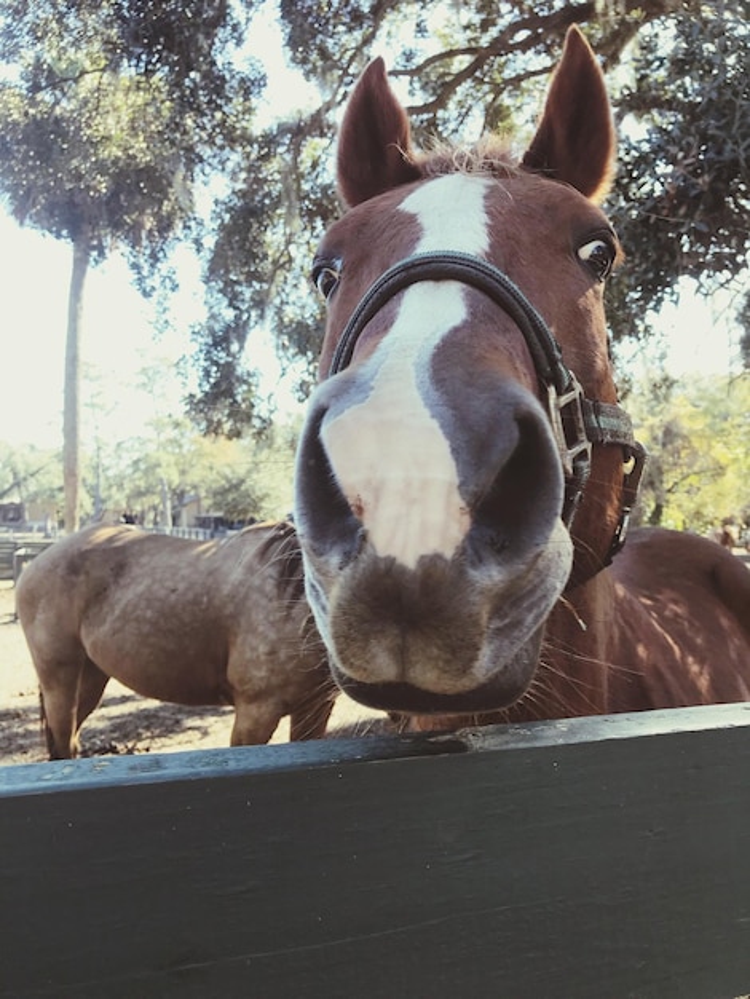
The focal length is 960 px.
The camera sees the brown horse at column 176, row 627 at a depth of 4.67 meters.
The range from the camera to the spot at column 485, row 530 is 1.26 meters.
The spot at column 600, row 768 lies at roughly 1.26 meters from the camera.
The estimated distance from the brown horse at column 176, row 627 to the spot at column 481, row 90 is 4.24 meters.
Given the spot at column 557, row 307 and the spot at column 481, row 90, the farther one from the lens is the spot at column 481, row 90.
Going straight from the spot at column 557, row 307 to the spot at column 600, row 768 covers 0.89 meters.
